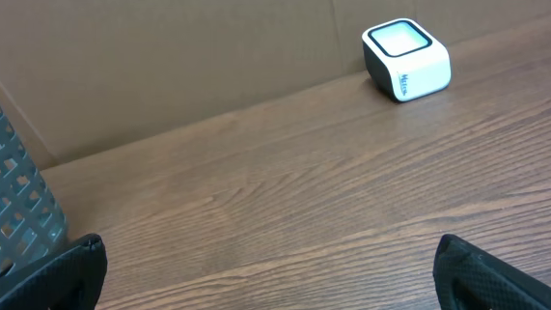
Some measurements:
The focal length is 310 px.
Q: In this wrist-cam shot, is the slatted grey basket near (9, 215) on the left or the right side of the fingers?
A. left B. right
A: A
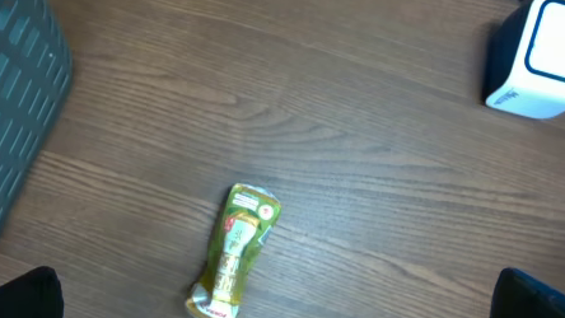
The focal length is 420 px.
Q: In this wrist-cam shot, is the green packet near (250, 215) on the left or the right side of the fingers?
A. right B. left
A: B
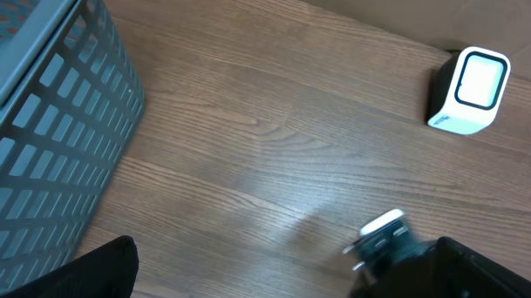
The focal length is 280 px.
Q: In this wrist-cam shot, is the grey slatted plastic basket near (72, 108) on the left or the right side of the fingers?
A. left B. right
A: A
